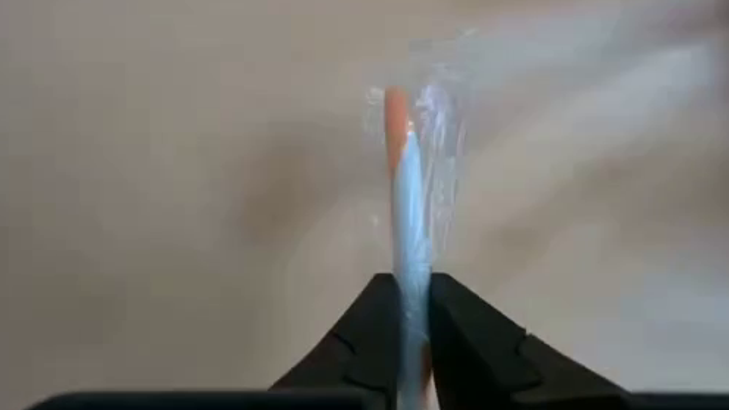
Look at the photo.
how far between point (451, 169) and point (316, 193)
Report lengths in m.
~0.058 meters
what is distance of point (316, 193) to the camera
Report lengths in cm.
~13.3 centimeters
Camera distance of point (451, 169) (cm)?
~16.8 centimeters
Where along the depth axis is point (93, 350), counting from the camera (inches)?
~3.8 inches
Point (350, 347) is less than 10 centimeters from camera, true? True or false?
True
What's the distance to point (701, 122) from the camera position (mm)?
~330 millimeters
